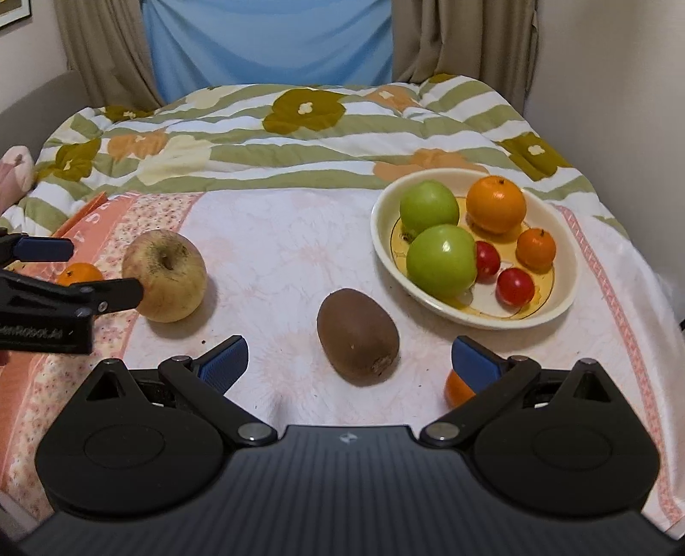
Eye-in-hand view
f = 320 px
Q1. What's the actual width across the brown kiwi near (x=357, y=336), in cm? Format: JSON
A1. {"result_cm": 5.0}

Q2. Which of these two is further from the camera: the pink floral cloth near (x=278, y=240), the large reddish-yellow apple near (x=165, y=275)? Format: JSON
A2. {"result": "pink floral cloth"}

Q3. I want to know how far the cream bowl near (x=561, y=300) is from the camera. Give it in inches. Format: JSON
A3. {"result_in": 8.5}

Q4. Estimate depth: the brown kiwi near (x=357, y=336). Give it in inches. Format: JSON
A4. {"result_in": 7.7}

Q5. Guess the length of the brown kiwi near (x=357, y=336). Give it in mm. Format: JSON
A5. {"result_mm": 71}

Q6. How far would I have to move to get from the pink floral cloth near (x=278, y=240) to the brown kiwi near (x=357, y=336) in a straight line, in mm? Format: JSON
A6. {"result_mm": 145}

